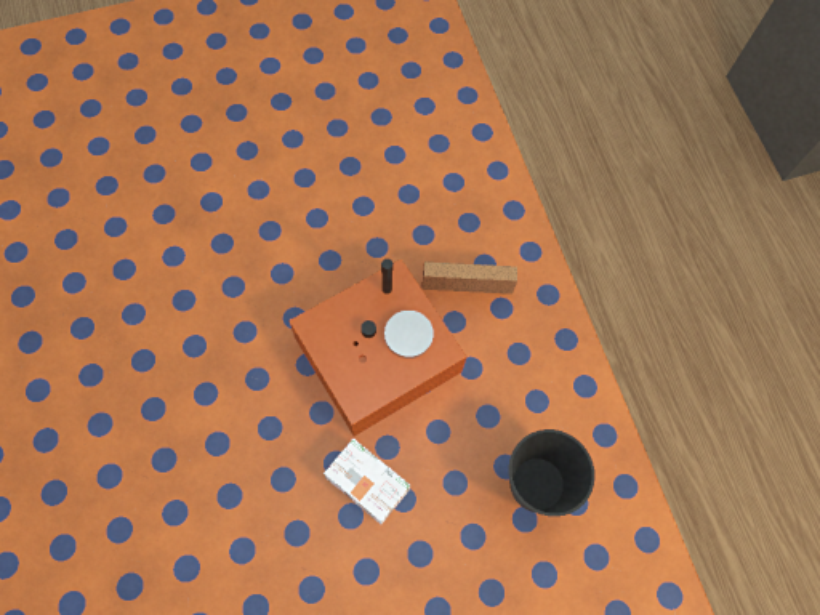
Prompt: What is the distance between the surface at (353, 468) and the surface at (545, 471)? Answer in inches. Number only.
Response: 7.9

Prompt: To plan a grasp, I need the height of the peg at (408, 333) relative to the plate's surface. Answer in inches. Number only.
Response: 0.3

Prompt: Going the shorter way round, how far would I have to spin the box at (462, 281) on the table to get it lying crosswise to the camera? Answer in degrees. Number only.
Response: 2

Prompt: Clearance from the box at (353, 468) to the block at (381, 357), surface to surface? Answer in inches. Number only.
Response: 0.3

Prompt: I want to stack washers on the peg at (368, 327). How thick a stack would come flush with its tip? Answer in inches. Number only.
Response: 0.4

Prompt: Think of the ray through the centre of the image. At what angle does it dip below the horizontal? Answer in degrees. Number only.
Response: 69

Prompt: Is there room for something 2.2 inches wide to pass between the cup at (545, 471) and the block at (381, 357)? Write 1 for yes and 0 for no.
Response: 1

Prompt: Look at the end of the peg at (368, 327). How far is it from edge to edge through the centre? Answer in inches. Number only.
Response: 0.6

